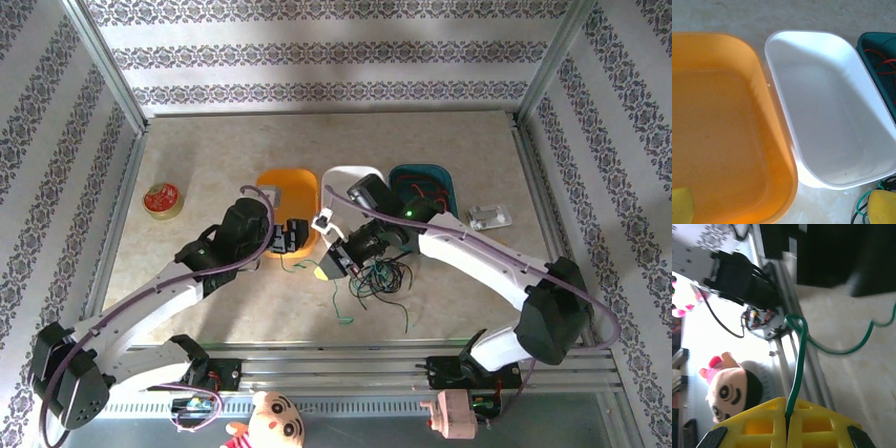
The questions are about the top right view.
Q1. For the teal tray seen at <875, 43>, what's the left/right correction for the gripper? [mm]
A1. right: 189 mm

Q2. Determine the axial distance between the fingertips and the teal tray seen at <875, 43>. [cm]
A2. 36.4 cm

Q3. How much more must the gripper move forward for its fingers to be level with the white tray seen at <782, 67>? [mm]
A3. 296 mm

